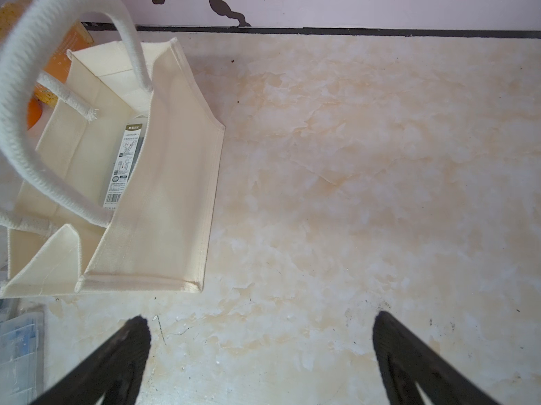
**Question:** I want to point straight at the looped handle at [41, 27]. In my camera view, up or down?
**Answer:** up

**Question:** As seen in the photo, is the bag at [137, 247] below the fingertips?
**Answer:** no

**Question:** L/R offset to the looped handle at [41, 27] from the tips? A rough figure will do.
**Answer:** left 87 millimetres

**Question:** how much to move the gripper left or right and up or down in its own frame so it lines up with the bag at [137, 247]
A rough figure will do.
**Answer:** left 114 millimetres / down 41 millimetres

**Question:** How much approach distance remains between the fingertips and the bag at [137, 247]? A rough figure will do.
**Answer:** 105 millimetres

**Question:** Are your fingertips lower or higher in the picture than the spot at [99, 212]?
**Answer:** lower

